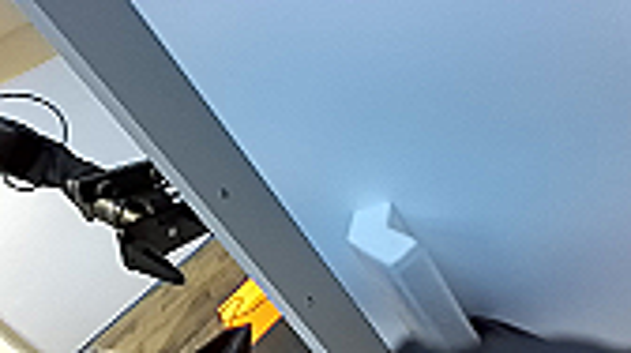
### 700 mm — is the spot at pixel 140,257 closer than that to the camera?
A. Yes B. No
A

